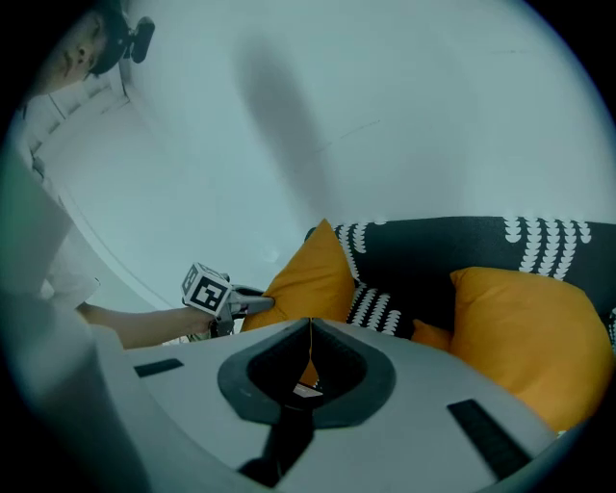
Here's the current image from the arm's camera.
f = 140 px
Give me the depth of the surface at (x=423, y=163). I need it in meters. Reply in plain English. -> The camera sees the surface at (x=423, y=163) at a depth of 0.268 meters.
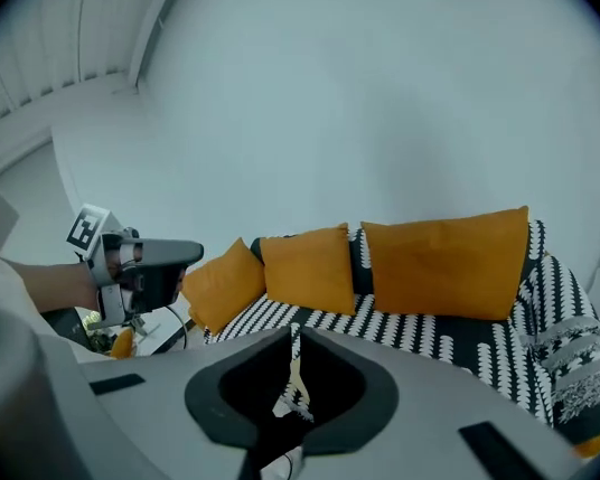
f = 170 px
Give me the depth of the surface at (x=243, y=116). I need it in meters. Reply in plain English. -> The camera sees the surface at (x=243, y=116) at a depth of 0.785 meters.
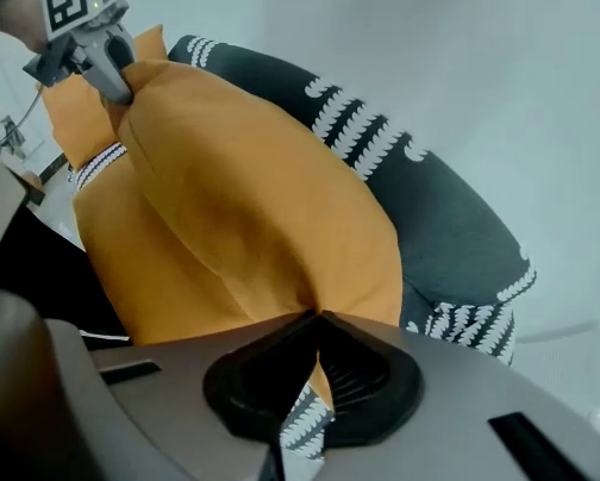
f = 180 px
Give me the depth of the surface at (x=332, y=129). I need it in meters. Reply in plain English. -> The camera sees the surface at (x=332, y=129) at a depth of 0.354 meters.
